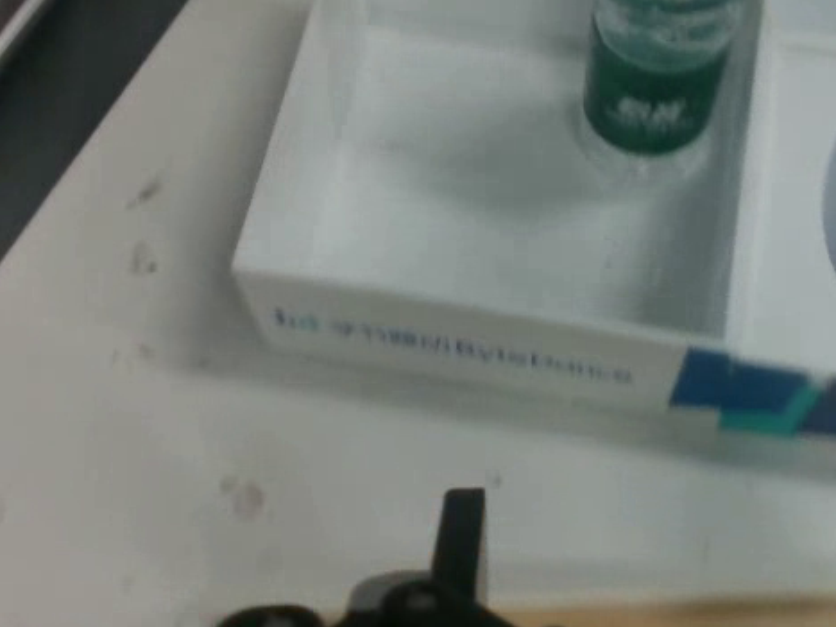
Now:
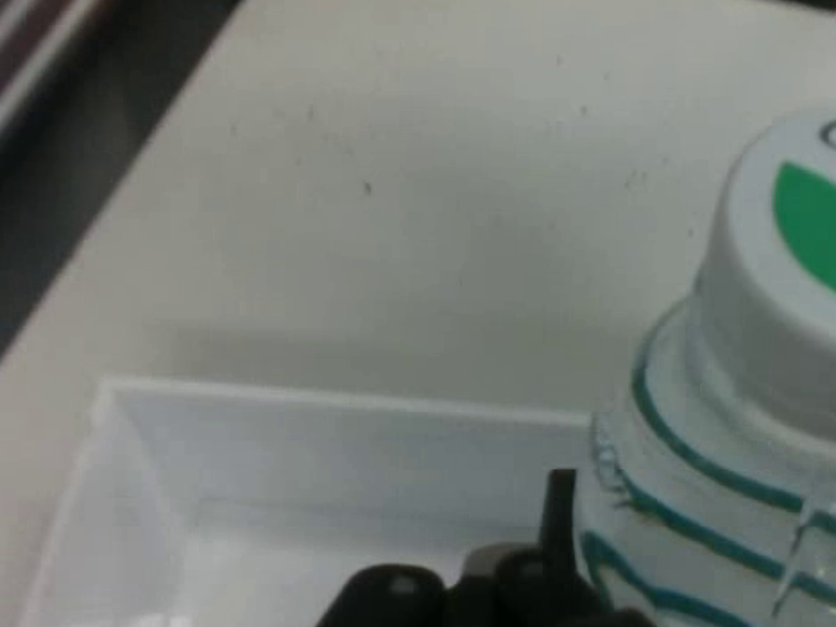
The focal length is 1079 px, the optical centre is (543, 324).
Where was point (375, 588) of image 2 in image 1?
on the gripper
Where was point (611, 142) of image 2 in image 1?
out of view
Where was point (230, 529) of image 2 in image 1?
[391, 0]
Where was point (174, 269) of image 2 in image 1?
out of view
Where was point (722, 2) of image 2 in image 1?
out of view
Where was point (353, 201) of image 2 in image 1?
out of view
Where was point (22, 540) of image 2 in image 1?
out of view
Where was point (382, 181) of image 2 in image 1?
out of view
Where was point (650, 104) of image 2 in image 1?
out of view
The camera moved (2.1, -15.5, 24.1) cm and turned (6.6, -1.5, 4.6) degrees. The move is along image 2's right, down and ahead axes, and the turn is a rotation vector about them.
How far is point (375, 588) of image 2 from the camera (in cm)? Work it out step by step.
In image 1: it moves with the camera, so can't triangulate
Depth by eye: about 12.9 cm
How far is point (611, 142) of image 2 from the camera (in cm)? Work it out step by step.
In image 1: out of view, so can't triangulate
Depth by eye: about 41.7 cm
